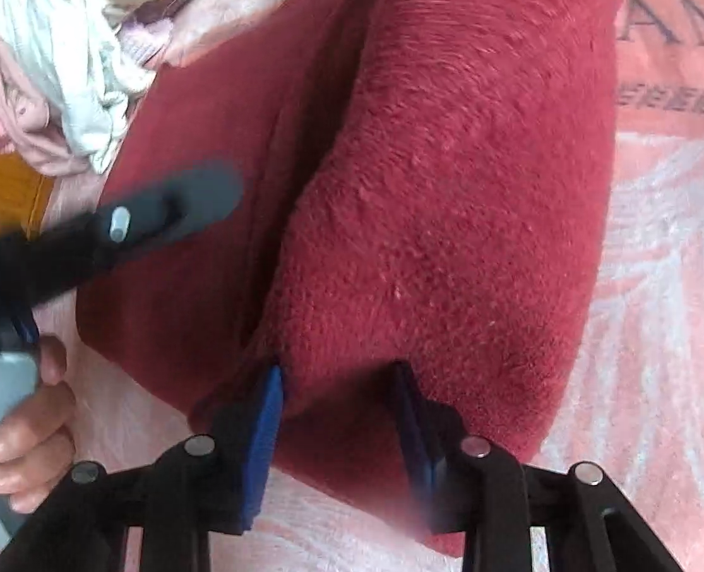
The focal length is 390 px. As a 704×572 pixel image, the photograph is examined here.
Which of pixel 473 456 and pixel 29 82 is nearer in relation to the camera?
pixel 473 456

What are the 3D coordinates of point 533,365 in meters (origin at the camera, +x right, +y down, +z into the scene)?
(0.056, 0.024, 0.108)

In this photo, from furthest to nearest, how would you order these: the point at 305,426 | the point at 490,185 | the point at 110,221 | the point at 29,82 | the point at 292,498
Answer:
the point at 29,82 > the point at 292,498 > the point at 305,426 > the point at 490,185 > the point at 110,221

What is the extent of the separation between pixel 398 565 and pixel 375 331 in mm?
114

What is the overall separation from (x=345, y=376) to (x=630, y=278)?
0.106 meters

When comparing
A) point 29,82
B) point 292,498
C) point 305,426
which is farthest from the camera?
point 29,82

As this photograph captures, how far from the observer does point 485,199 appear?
10.7 centimetres

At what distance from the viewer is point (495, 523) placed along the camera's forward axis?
0.186 ft

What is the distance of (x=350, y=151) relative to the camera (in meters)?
0.113

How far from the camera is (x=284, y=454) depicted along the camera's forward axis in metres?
0.139

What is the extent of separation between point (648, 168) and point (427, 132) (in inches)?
3.61

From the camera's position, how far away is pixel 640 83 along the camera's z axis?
0.114m

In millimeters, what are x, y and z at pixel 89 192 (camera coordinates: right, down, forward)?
(-382, -137, 464)

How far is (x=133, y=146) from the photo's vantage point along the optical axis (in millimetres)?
290

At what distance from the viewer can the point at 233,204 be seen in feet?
0.368

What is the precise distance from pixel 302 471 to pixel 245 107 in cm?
21.1

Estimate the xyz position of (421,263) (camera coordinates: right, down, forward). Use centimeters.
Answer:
(2.0, -0.6, 11.2)

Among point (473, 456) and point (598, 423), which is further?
point (598, 423)

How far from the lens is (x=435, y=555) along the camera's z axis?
13.3 centimetres

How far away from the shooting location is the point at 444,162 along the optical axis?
107mm

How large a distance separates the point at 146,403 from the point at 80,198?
1.363 feet

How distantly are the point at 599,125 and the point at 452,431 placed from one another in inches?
4.28

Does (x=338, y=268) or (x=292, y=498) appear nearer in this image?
(x=338, y=268)
